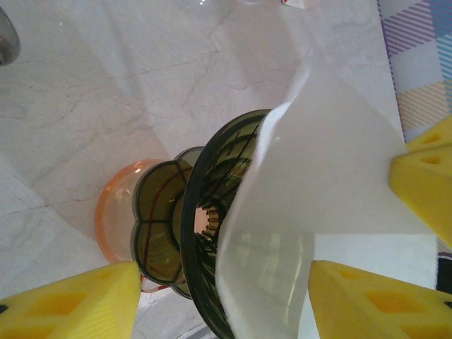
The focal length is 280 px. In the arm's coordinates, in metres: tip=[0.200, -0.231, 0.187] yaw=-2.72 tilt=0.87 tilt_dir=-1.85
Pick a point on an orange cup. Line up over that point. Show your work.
Orange cup: pixel (116, 212)
Spot straight below the gripper: (136, 253)
Gap right in the image ≈ 0.014 m (as if seen from straight overhead; perspective puts the point's pixel left of the landing spot)
Gap up in the image ≈ 0.026 m
Image right, in the arm's axes = (cos(yaw), sin(yaw)) = (cos(-2.72), sin(-2.72)) = (-0.912, -0.409)
Image up, in the arm's axes = (-sin(yaw), cos(yaw)) = (0.409, -0.912)
Move = gap right × image right + gap up × image up = 0.014 × (-0.912, -0.409) + 0.026 × (0.409, -0.912) = (-0.002, -0.029) m
Target = tip + move = (0.200, -0.231) + (-0.002, -0.029) = (0.198, -0.260) m
Length of the move = √((-0.002)² + (-0.029)²) = 0.029 m
Lined up already (within 0.02 m)? 0.029 ≥ 0.02, so no
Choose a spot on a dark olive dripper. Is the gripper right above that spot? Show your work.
Dark olive dripper: pixel (212, 205)
Spot straight below the gripper: (136, 253)
Gap right in the image ≈ 0.048 m
Gap up in the image ≈ 0.028 m
Image right, in the arm's axes = (cos(yaw), sin(yaw)) = (cos(-2.72), sin(-2.72)) = (-0.912, -0.409)
Image up, in the arm's axes = (-sin(yaw), cos(yaw)) = (0.409, -0.912)
Move = gap right × image right + gap up × image up = 0.048 × (-0.912, -0.409) + 0.028 × (0.409, -0.912) = (-0.032, -0.045) m
Target = tip + move = (0.200, -0.231) + (-0.032, -0.045) = (0.168, -0.276) m
Length of the move = √((-0.032)² + (-0.045)²) = 0.055 m
Lined up (within 0.02 m)? 0.055 ≥ 0.02, so no
